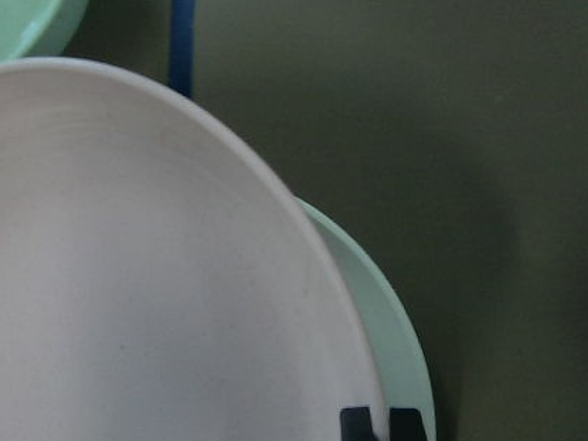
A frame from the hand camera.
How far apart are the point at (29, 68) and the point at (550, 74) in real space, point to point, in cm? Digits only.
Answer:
19
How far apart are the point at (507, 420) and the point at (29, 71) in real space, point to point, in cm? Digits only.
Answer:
20
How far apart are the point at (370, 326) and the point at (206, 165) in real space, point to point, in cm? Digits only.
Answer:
11
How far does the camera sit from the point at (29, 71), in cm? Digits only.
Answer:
18
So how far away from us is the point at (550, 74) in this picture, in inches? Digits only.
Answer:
10
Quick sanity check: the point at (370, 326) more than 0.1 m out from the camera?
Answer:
Yes.
